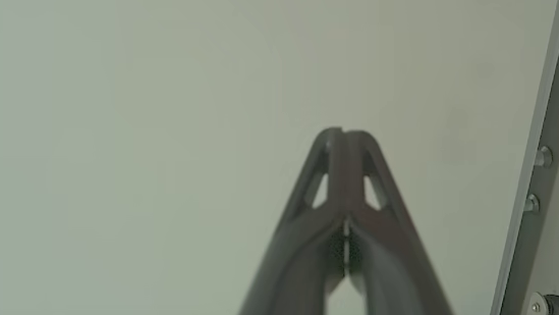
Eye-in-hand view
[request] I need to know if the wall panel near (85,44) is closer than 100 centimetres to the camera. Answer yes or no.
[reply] yes
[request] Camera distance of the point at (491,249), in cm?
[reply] It's roughly 94.1 centimetres from the lens.
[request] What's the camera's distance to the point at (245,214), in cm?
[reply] Roughly 87.5 centimetres from the viewpoint.
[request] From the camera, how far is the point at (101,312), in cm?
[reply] Close to 97.5 centimetres.
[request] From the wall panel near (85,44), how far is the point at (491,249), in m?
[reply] Straight line: 0.791 metres.
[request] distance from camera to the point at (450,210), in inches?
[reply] 35.0 inches or so.
